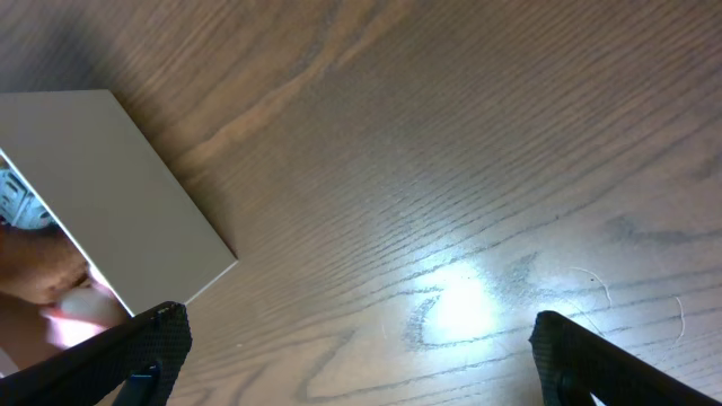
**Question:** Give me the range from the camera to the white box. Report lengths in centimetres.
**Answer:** 25.7 cm

